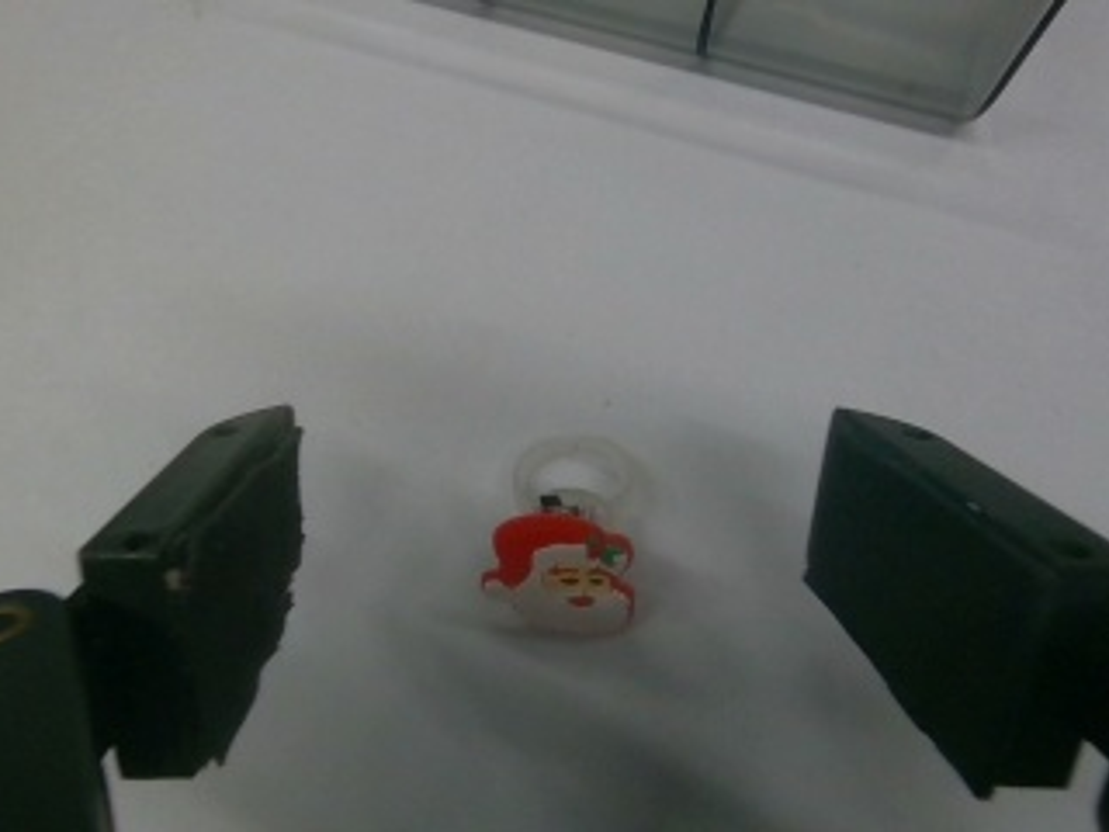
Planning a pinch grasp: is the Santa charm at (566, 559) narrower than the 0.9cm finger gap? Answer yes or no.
No

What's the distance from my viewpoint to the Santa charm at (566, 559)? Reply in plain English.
The range from the camera to the Santa charm at (566, 559) is 11.3cm.

